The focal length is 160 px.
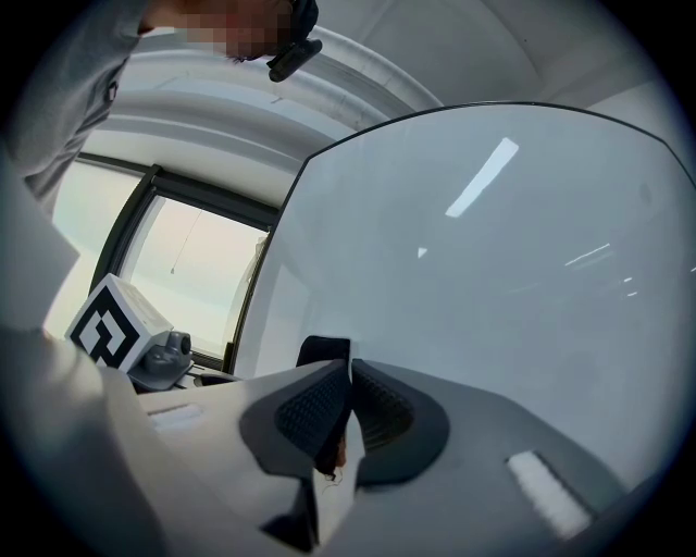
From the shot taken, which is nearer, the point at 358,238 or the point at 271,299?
the point at 358,238

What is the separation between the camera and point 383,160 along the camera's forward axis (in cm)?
26.6

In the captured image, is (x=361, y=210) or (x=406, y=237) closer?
(x=406, y=237)

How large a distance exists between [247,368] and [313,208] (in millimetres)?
341

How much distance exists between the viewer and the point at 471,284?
137mm

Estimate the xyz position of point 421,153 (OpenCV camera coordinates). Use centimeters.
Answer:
(12.5, -20.9, 22.6)

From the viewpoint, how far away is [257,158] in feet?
1.846

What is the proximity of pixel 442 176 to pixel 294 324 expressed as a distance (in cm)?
30.4

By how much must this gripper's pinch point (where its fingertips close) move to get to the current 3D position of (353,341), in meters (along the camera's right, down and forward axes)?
(0.014, 0.019, 0.071)

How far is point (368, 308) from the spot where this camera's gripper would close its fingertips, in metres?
0.085

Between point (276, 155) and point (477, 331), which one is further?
point (276, 155)

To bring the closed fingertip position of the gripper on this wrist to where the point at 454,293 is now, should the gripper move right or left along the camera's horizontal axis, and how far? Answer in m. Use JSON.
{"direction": "right", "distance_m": 0.110}

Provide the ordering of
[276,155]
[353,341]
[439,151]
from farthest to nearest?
[276,155]
[439,151]
[353,341]

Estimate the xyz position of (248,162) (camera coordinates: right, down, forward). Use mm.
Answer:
(-430, -496, 563)

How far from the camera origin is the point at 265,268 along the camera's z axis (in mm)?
336

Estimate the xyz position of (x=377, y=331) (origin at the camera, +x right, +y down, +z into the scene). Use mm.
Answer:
(32, 58, 168)

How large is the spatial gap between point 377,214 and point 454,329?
17.5 centimetres

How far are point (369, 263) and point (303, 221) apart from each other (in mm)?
190

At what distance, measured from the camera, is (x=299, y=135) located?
2.053ft

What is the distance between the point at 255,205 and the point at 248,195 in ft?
0.212

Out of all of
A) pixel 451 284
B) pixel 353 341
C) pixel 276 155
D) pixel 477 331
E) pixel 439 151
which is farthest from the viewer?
pixel 276 155

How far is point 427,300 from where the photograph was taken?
153mm

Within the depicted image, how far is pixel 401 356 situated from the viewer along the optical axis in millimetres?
146

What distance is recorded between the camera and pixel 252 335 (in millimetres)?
281

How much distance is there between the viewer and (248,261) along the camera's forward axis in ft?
2.648

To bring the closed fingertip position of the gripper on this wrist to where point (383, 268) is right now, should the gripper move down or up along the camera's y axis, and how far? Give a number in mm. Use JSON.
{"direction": "up", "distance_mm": 64}

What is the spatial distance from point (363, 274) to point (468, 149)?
260mm
